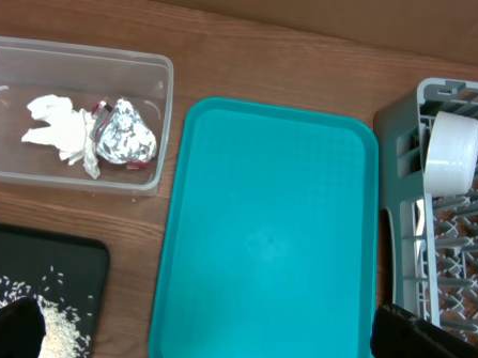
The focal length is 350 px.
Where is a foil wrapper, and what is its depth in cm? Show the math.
Position in the image: (125, 143)
Opposite edges: (111, 163), (141, 120)
Span in pixels = √((141 − 111)² + (163 − 120)²) = 52 px
Actual span ≈ 7.5 cm
Distance from the camera = focal length × actual span / span in pixels = 350 × 7.5 / 52 = 50.5 cm
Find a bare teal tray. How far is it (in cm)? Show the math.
Position in the image: (263, 311)
Opposite edges: (164, 239), (375, 248)
Span in pixels = √((375 − 164)² + (248 − 239)²) = 211 px
Actual span ≈ 30.9 cm
Distance from the camera = focal length × actual span / span in pixels = 350 × 30.9 / 211 = 51.3 cm
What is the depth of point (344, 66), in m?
0.590
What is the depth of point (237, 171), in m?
0.533
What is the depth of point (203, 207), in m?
0.516
